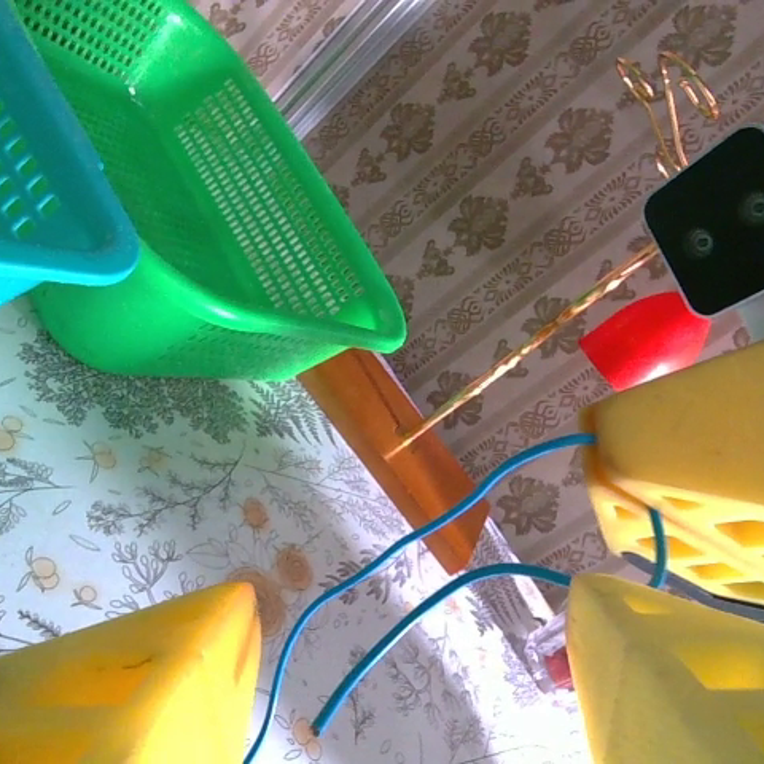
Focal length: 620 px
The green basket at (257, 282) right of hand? No
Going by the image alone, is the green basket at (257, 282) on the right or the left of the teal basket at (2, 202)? Right
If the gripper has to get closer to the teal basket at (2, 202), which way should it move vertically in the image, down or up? Up
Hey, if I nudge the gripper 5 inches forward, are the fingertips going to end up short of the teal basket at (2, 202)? Yes
